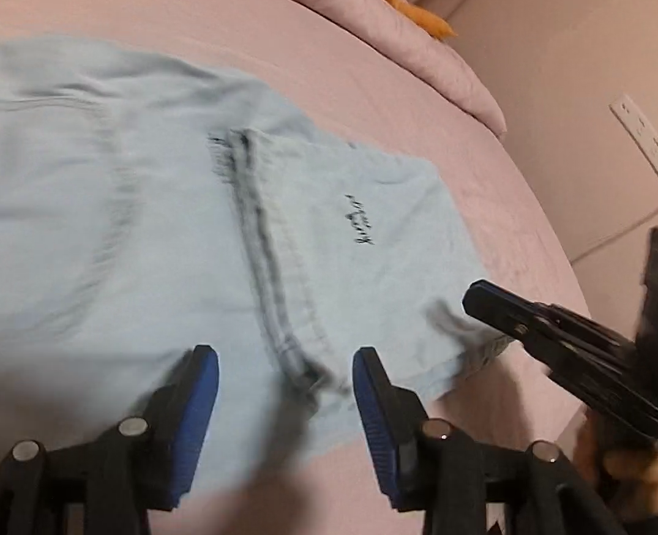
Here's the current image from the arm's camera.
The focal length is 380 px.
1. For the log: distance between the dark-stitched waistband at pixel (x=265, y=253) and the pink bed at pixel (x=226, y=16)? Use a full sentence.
The dark-stitched waistband at pixel (x=265, y=253) and the pink bed at pixel (x=226, y=16) sit about 24.6 centimetres from each other.
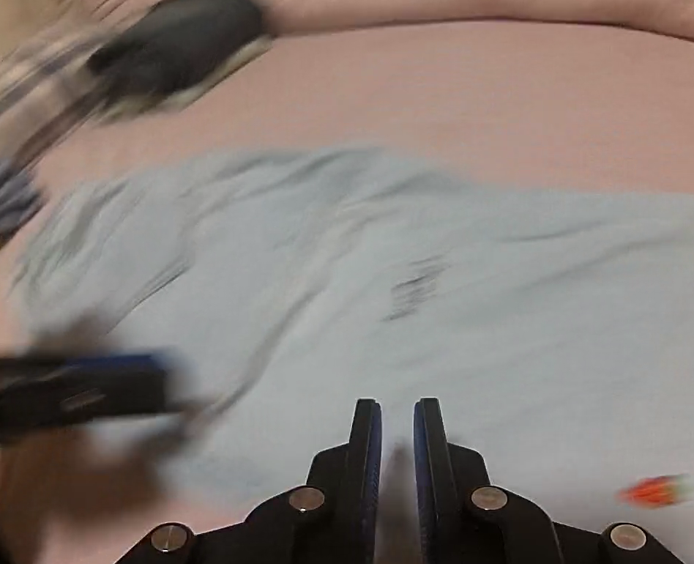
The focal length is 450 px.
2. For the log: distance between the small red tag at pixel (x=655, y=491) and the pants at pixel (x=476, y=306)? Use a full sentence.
The small red tag at pixel (x=655, y=491) and the pants at pixel (x=476, y=306) sit about 10.6 centimetres from each other.
